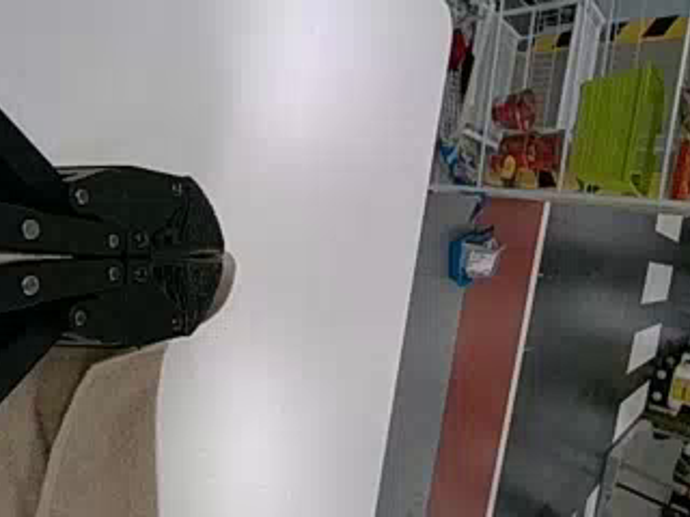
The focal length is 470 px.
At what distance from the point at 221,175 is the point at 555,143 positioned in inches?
53.95

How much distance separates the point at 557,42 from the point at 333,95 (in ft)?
6.613

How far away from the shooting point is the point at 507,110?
1.491m

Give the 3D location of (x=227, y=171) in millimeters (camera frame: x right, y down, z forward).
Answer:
(-101, -76, 413)

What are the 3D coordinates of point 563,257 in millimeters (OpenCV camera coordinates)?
(1625, -7, 3350)

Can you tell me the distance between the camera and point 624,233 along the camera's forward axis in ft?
14.634

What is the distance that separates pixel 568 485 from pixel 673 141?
167.38 inches

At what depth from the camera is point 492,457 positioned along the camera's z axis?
292.7 centimetres

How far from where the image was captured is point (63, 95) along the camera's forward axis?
32.0 cm

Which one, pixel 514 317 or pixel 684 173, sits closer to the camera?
pixel 684 173

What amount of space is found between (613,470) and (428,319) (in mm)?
5047

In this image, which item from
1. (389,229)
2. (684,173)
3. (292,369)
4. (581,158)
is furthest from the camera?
(581,158)

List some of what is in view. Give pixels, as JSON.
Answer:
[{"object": "towel", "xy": [106, 431]}]

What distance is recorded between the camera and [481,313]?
265.2 cm

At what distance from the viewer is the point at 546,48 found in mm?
2069

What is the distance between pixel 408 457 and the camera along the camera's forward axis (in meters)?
2.308

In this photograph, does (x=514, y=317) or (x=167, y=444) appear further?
(x=514, y=317)

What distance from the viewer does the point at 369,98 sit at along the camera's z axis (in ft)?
1.697
